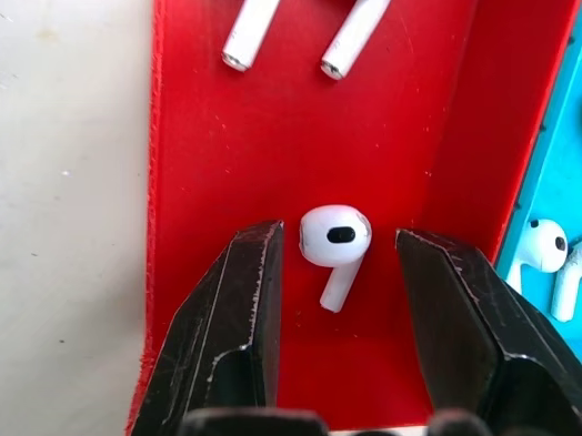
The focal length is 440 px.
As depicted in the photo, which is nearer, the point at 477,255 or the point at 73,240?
the point at 477,255

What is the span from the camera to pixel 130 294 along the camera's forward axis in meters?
0.111

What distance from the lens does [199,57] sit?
0.092m

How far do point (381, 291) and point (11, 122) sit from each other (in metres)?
0.096

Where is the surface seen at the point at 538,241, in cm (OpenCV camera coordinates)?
(6.6, 0.6, 11.5)

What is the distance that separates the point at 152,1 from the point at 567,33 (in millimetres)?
78

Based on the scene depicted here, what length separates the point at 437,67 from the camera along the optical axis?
0.329ft

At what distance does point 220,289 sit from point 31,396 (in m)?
0.081

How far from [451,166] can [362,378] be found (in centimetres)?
5.8

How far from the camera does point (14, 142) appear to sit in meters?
0.094

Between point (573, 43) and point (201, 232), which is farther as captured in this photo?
point (201, 232)

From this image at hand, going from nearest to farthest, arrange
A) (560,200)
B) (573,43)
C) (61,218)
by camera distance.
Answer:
(573,43) → (61,218) → (560,200)

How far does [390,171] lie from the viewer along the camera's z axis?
4.29 inches

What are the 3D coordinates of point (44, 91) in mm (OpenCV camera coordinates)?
(-50, -26, 91)

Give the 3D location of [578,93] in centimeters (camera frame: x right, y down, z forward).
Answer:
(7.6, -3.3, 11.1)

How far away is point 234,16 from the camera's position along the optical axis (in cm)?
8.9

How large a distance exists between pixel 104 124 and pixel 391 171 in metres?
0.067

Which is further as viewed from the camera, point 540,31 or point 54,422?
point 54,422

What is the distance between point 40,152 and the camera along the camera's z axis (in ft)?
0.314

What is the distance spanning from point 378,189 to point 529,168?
36 mm

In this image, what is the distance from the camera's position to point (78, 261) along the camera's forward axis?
0.106 metres

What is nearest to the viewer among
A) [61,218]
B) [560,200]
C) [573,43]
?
[573,43]

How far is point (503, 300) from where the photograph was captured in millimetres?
68
